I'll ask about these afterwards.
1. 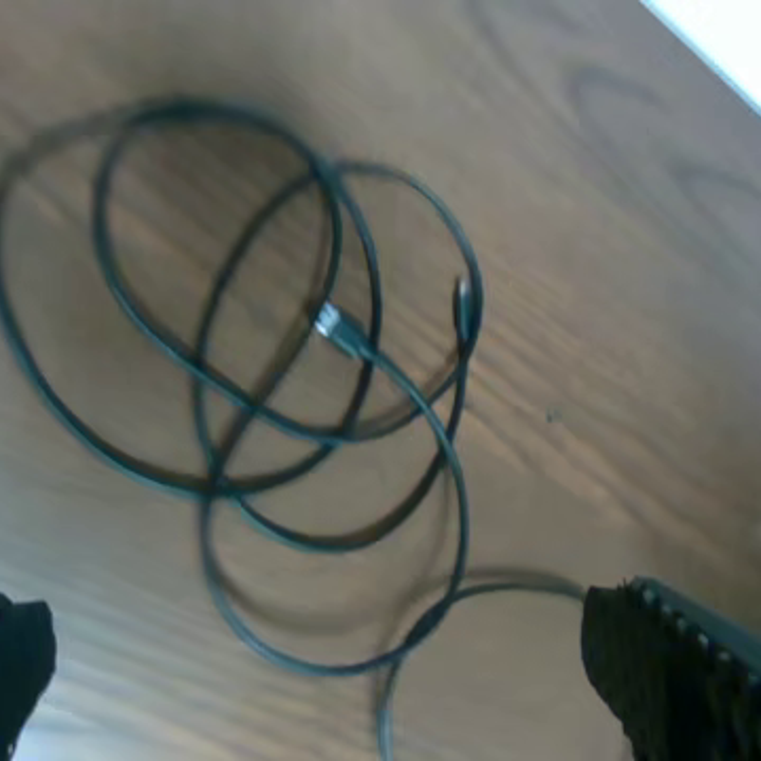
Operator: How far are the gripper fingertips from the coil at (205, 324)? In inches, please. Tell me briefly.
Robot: About 8.8 in from the coil at (205, 324).
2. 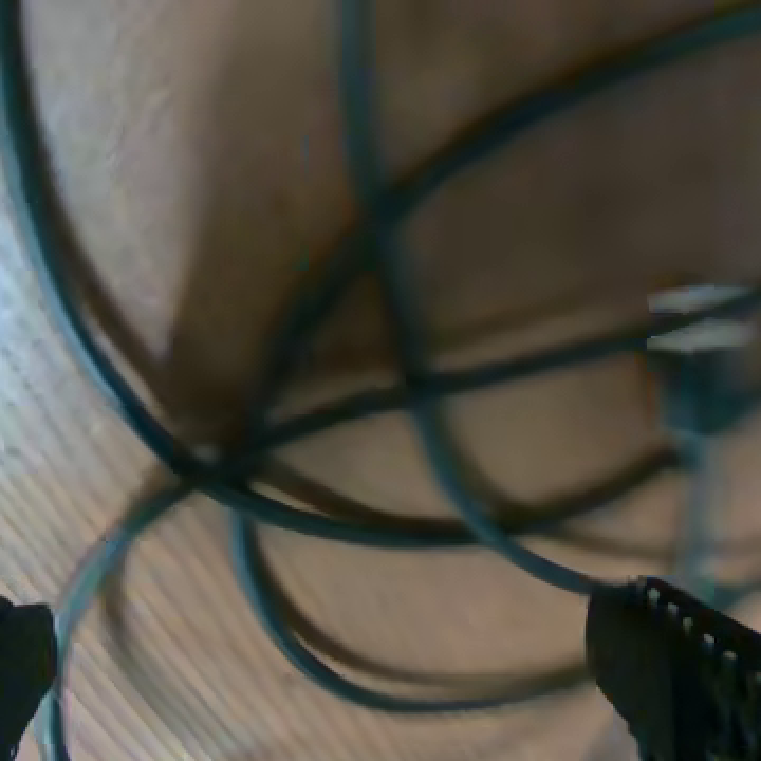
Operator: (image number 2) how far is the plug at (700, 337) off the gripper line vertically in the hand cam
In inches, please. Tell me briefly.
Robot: Jog 0.6 in up.
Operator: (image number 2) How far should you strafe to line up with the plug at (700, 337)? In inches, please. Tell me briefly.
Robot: Around 3.3 in right.
